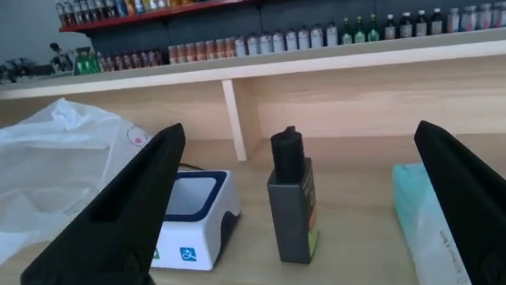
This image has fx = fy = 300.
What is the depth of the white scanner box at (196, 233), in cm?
35.8
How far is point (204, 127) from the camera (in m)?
0.66
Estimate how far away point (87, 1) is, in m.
2.19
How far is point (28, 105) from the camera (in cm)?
74.9
